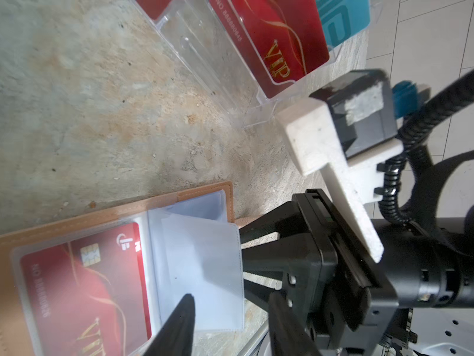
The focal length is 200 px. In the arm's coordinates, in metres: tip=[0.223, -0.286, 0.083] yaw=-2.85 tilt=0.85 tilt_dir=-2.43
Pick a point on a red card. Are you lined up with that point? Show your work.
Red card: at (84, 277)
Going straight down, the gripper lands at: (164, 260)
Offset right in the picture ≈ -0.042 m
Offset up in the picture ≈ 0.002 m
Picture right, in the arm's axes = (cos(yaw), sin(yaw)) = (cos(-2.85), sin(-2.85)) = (-0.958, -0.287)
Picture up, in the arm's axes = (-sin(yaw), cos(yaw)) = (0.287, -0.958)
Move = offset right × picture right + offset up × picture up = -0.042 × (-0.958, -0.287) + 0.002 × (0.287, -0.958) = (0.041, 0.010) m
Target = tip + move = (0.223, -0.286) + (0.041, 0.010) = (0.264, -0.276) m
Length of the move = √(0.041² + 0.010²) = 0.042 m
Lined up (within 0.02 m)? 0.042 ≥ 0.02, so no
